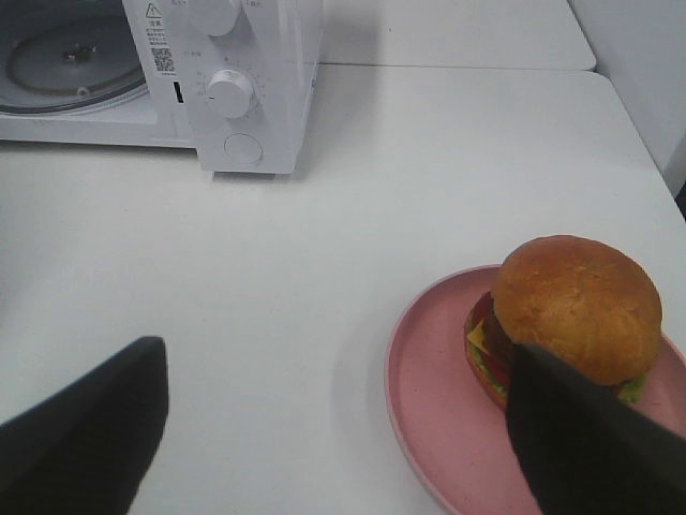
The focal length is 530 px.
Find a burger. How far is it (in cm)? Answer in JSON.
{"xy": [573, 306], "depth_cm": 26.4}
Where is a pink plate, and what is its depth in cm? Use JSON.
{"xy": [429, 364], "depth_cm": 36.9}
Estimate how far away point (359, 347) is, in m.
0.395
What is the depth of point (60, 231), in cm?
48.8
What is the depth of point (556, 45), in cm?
69.8
